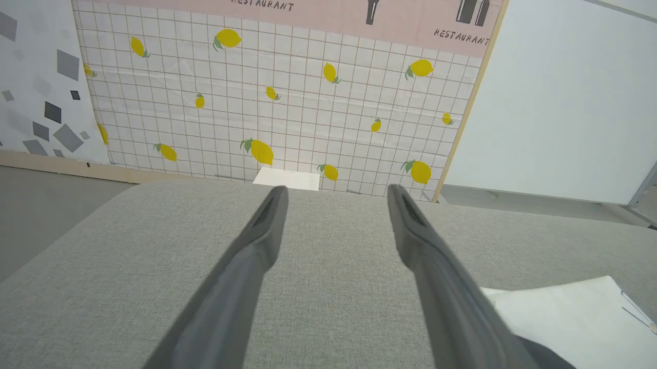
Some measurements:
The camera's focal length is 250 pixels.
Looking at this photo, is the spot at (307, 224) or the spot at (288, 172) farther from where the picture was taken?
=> the spot at (288, 172)
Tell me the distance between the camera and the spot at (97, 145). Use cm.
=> 91.8 cm
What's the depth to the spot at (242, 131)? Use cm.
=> 89.4 cm
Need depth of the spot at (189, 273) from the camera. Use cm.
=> 25.2 cm
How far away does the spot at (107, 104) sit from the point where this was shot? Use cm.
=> 84.6 cm
